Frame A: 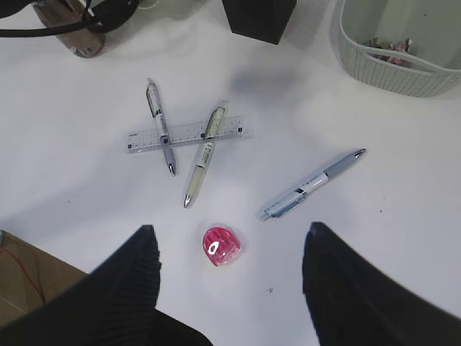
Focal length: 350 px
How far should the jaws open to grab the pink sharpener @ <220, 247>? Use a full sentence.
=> The pink sharpener @ <220, 247> measures 1.6 inches across.
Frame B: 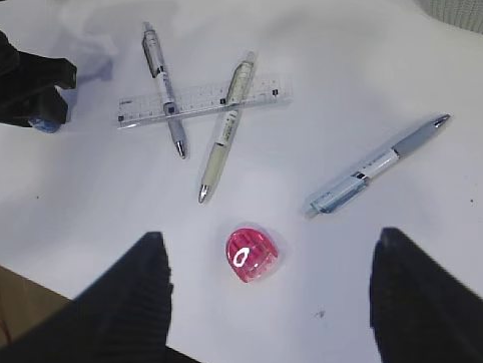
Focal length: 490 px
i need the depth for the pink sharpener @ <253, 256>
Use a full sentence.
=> Looking through the camera, the pink sharpener @ <253, 256> is about 15.9 inches away.
